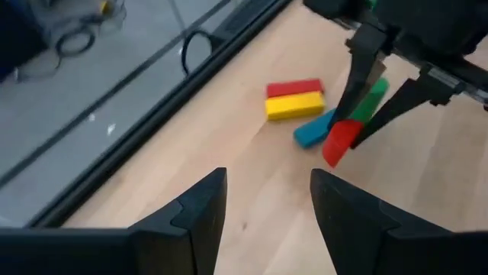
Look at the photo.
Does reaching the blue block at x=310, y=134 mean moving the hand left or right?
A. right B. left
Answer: A
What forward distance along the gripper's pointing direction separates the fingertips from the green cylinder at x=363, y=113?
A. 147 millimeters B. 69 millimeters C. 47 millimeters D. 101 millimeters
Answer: A
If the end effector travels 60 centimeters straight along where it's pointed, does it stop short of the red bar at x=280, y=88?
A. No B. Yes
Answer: A
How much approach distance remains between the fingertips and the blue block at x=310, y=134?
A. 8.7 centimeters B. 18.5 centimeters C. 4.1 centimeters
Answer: B
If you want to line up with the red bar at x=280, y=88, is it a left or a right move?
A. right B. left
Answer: A
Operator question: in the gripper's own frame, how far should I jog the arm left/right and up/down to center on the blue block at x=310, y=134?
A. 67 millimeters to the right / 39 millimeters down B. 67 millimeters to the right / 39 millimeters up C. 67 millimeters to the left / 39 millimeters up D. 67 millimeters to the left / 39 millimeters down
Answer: A
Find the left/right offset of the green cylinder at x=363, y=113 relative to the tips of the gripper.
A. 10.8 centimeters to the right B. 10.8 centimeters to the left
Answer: A
